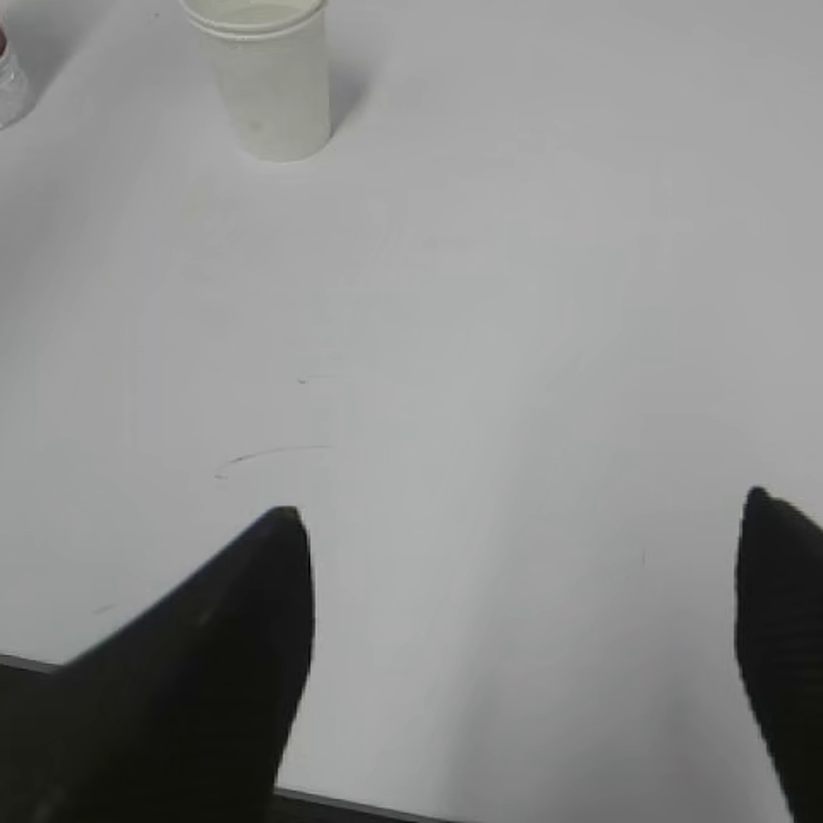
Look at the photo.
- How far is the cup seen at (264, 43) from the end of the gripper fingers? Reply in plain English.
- Measured at the fingertips, my distance to the cup seen at (264, 43) is 37.4 cm.
